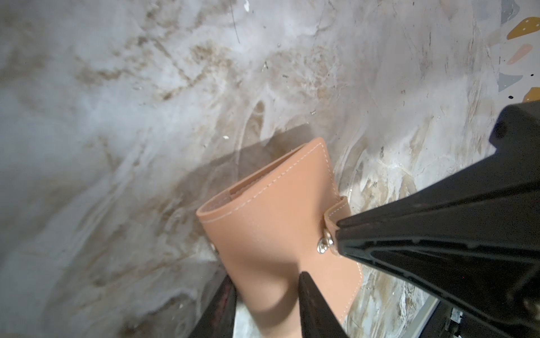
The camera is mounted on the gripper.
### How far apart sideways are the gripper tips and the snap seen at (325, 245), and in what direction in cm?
Roughly 3.4 cm to the right for the snap seen at (325, 245).

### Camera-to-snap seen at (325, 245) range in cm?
About 10.8 cm from the camera.

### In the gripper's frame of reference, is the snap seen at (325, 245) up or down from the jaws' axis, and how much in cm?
A correction of 0.7 cm up.

